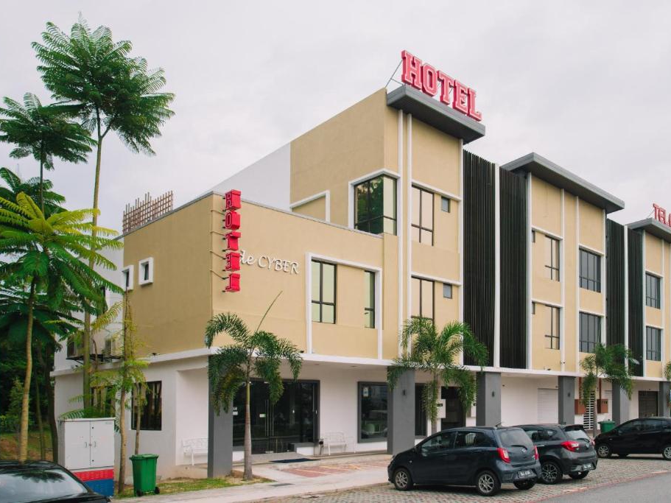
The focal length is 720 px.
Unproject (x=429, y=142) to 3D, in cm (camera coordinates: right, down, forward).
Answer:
(368, -425, 2814)

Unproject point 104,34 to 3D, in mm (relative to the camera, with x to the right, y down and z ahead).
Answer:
(-7500, -7024, 23591)

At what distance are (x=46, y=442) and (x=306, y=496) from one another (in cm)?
3040

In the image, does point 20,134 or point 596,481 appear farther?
point 20,134

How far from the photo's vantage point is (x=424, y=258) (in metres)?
27.5

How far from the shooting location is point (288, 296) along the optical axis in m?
22.9

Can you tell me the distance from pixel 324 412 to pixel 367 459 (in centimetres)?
269

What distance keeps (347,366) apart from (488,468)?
10068 millimetres

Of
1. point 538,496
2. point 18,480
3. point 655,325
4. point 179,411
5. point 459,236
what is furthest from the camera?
point 655,325

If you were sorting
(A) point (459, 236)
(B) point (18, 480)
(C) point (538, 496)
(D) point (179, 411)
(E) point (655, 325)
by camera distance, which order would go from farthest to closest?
(E) point (655, 325) → (A) point (459, 236) → (D) point (179, 411) → (C) point (538, 496) → (B) point (18, 480)

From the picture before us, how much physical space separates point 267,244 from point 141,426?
7848mm

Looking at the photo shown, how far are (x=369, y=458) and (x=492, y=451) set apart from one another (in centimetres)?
878

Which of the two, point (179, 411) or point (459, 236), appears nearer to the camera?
point (179, 411)

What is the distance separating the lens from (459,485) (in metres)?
17.4

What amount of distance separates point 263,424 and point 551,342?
16.0m

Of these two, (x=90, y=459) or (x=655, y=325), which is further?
(x=655, y=325)

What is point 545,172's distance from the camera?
33611 mm

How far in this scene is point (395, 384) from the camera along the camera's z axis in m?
25.2

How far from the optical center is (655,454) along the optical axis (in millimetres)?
26496

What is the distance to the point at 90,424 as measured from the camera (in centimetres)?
1734

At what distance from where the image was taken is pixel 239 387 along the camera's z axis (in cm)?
1983

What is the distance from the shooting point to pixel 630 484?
1823cm

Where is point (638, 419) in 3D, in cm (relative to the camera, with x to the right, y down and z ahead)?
(1096, 608, 2600)
